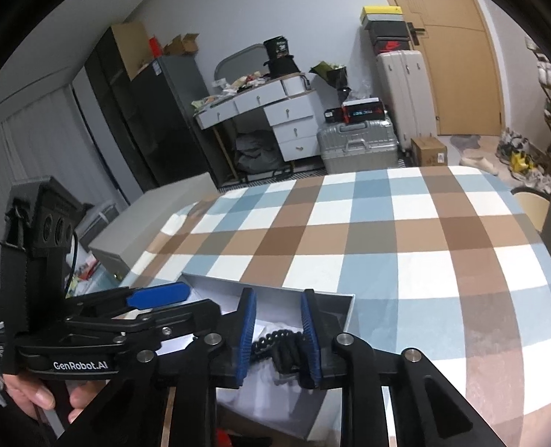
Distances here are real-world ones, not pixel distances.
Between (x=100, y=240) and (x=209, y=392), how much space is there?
771mm

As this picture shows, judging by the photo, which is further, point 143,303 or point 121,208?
point 121,208

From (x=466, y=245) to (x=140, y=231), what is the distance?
0.602 meters

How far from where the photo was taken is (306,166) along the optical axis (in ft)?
5.685

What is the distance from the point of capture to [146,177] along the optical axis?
2.431 metres

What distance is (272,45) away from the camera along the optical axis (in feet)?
3.970

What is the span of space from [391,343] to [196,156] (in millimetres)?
2080

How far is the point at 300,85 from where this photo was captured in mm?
1365

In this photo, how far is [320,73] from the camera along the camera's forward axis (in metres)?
1.411

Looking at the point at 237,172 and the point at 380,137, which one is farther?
the point at 237,172

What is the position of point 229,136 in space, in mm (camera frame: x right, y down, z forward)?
(-438, -843, 2035)

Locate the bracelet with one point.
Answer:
[277, 343]

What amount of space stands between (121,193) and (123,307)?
336.7 centimetres

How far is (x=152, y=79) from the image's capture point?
1512 mm

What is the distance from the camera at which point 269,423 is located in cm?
12.6

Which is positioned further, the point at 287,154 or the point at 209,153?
the point at 209,153

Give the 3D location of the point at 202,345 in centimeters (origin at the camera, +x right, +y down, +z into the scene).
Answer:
(-2.6, 4.3, 7.0)

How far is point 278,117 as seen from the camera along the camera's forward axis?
4.970 ft
